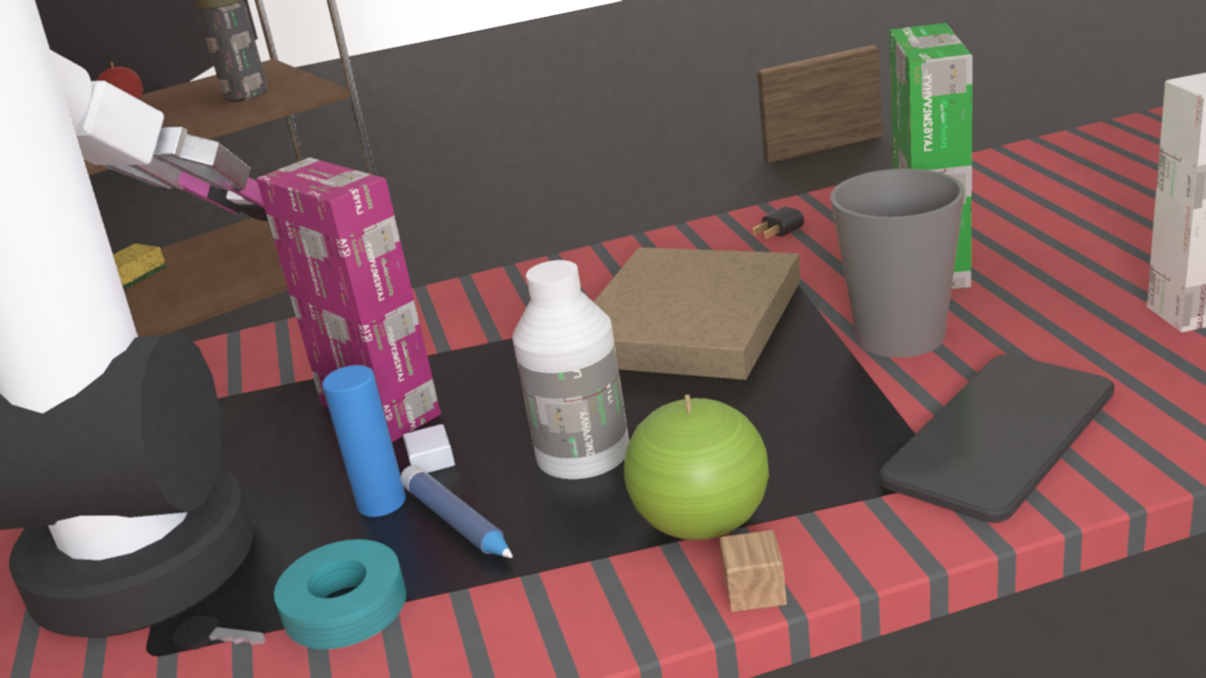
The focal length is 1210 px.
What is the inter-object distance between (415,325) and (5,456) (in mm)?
258

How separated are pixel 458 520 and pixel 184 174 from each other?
401 millimetres

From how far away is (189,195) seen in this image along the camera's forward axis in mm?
3686

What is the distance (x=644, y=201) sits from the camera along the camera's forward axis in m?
3.135

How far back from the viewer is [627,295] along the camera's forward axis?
893 millimetres

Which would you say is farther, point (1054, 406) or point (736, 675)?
point (1054, 406)

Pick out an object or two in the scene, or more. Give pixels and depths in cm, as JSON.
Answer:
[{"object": "phone", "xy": [997, 437], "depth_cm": 69.8}]

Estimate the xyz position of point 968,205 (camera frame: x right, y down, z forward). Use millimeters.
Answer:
(257, -94, 853)

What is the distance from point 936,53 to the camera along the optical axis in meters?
0.816

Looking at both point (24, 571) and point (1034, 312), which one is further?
point (1034, 312)

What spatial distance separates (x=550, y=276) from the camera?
2.282 ft

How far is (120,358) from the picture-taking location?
24.99 inches

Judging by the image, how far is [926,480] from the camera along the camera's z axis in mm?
671

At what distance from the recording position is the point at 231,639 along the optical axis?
643 mm

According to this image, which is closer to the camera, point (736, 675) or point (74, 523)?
point (736, 675)

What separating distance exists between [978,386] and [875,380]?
0.067 meters

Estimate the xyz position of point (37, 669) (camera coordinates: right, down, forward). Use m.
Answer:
(-0.302, 0.176, 0.646)

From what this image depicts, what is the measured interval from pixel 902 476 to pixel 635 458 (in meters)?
0.154
